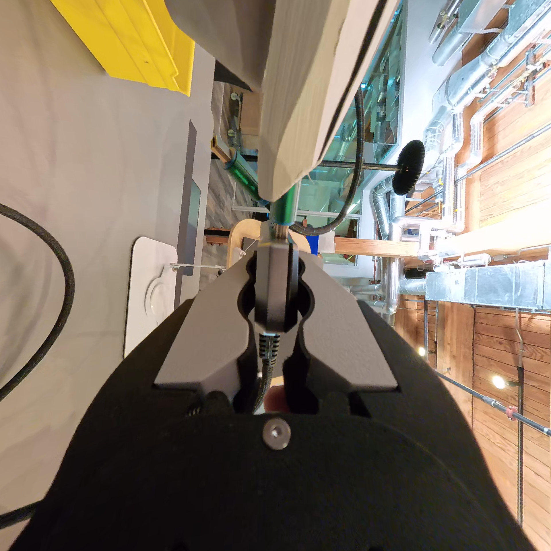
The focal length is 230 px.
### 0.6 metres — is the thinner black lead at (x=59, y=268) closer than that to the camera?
yes

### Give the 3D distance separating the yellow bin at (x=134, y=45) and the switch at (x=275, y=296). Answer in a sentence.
The straight-line distance between the yellow bin at (x=134, y=45) and the switch at (x=275, y=296) is 0.343 metres.

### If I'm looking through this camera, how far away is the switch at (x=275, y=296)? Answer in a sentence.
By my estimate, the switch at (x=275, y=296) is 0.092 metres from the camera.

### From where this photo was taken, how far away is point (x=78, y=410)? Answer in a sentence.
The estimated depth of point (x=78, y=410) from the camera is 0.297 metres.

